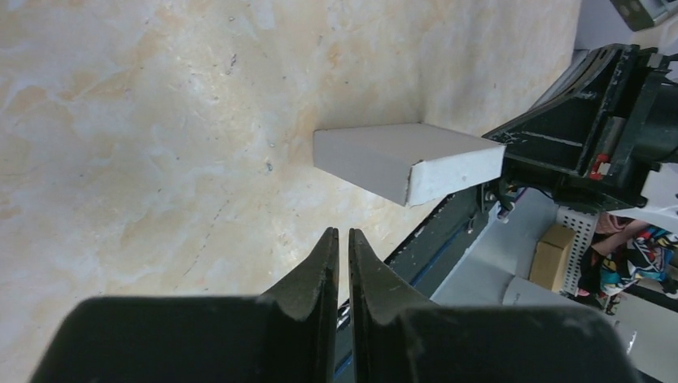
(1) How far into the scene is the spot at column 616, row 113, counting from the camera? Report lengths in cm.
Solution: 26.4
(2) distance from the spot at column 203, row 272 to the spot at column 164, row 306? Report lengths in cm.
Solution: 19.1
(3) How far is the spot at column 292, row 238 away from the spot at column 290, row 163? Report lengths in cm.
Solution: 5.7
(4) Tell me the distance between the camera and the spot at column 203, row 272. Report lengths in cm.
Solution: 21.0
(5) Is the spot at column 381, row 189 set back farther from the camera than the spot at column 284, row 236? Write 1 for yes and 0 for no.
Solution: 0
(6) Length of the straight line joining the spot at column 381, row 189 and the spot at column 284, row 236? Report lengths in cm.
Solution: 8.2
